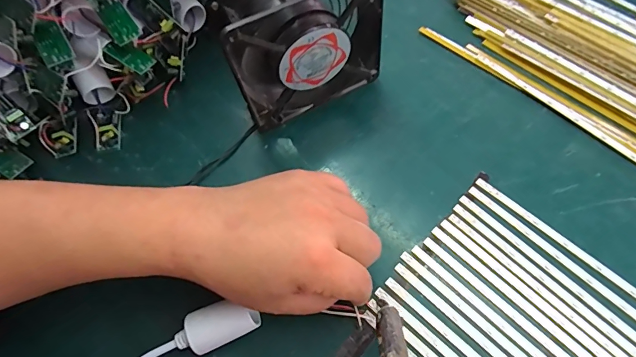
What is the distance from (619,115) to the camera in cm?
32.4

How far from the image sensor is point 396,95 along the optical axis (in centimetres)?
36.4

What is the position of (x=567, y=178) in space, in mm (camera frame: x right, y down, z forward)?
(199, 0, 313)

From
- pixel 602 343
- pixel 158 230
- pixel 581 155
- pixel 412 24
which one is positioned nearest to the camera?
pixel 158 230

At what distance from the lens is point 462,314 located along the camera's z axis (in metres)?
0.282

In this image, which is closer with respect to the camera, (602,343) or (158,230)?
(158,230)

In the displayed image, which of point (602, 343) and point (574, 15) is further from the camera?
point (574, 15)

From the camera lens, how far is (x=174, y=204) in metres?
0.244

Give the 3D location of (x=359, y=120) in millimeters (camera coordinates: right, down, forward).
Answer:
(37, -52, 358)

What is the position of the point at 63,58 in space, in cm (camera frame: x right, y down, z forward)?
(-18.9, -9.0, 31.1)

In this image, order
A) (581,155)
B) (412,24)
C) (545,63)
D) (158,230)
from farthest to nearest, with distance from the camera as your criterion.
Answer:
1. (412,24)
2. (545,63)
3. (581,155)
4. (158,230)

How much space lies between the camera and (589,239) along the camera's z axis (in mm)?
292

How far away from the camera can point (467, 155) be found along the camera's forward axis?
1.088 feet

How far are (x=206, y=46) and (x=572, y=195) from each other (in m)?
0.359

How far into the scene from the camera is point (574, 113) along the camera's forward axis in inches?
13.09

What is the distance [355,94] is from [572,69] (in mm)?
193

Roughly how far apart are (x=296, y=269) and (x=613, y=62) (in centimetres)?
33.0

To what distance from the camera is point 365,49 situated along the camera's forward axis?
0.340 meters

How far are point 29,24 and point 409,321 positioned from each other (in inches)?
13.09

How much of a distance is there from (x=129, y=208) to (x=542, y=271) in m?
0.279

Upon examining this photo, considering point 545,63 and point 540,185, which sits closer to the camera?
point 540,185

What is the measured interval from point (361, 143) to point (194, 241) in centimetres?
17.0

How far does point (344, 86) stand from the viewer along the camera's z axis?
0.362 meters
